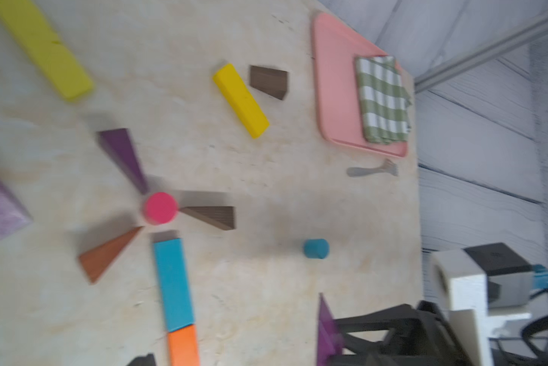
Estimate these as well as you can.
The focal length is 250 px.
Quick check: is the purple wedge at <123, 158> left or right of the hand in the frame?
Left.
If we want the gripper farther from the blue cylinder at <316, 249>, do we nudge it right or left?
Left.
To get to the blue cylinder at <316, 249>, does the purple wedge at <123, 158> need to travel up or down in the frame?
Down.
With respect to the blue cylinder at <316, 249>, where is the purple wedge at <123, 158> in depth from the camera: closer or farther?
Closer.
